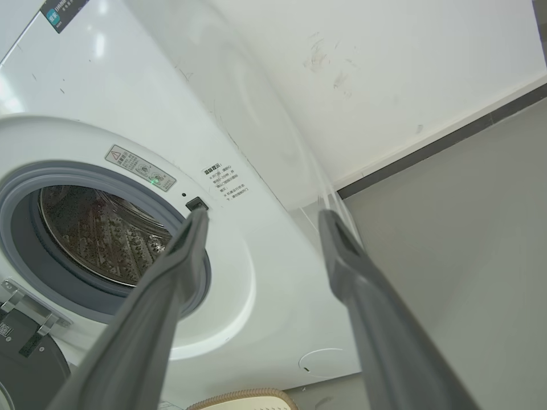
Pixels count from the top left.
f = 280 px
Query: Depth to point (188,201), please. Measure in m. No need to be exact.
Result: around 0.35 m
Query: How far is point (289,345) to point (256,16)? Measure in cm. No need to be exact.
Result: around 79 cm
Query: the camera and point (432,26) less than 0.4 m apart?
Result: no
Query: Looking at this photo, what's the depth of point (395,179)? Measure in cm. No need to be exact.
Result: around 94 cm
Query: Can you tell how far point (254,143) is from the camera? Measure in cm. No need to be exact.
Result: around 35 cm
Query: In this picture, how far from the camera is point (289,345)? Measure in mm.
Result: around 487 mm
